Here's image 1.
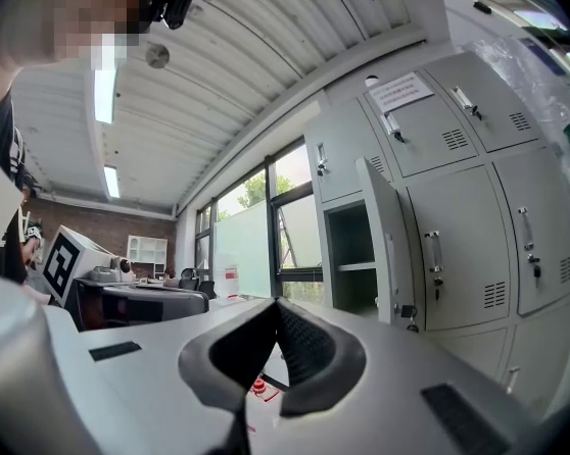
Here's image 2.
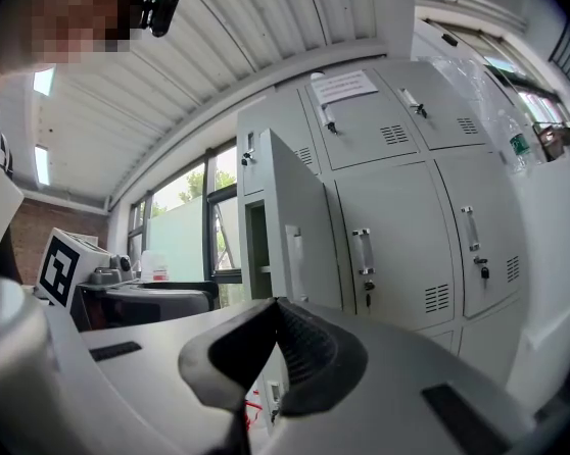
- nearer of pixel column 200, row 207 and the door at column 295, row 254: The door at column 295, row 254.
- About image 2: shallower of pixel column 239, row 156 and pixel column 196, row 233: Pixel column 239, row 156.
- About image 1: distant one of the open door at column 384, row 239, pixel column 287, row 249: Pixel column 287, row 249.
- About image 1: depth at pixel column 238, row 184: 240cm.
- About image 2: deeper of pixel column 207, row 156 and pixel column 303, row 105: Pixel column 207, row 156.
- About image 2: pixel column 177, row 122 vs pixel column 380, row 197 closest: Pixel column 380, row 197.
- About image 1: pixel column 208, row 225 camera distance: 291cm.
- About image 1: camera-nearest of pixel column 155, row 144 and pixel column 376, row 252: Pixel column 376, row 252.
